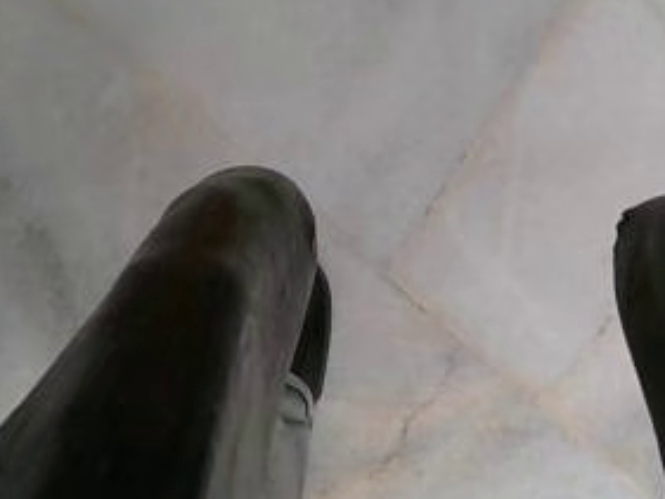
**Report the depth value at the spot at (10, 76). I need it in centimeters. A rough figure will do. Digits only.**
62

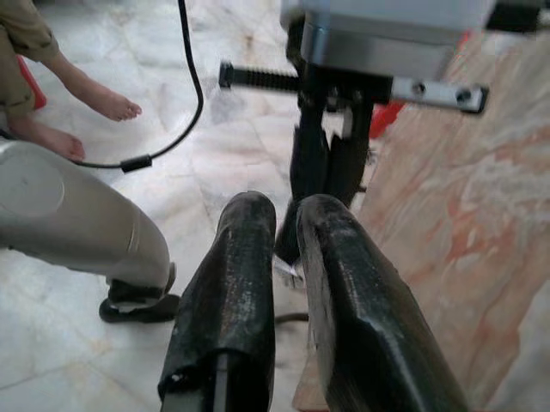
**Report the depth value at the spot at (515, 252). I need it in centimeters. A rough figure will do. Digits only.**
30

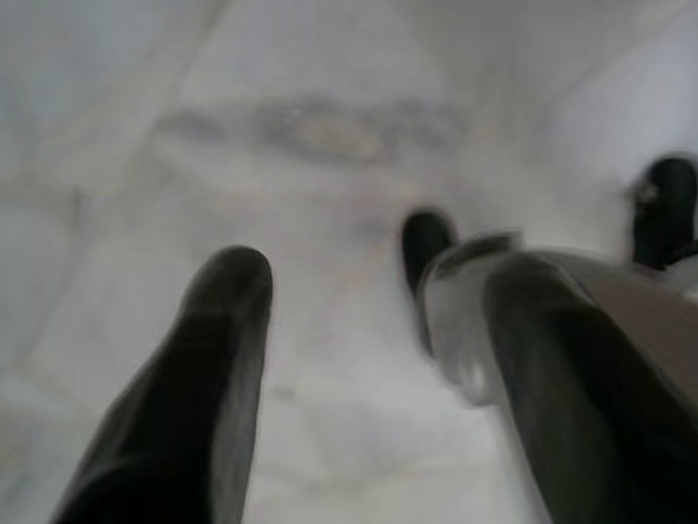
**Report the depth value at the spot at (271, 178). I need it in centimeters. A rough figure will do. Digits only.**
58

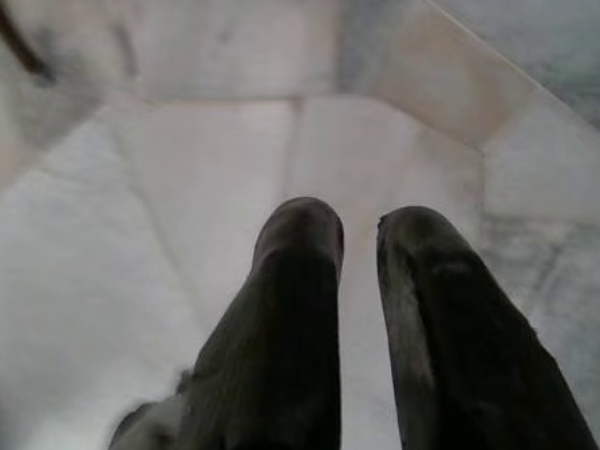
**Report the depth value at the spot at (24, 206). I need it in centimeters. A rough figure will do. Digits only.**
63

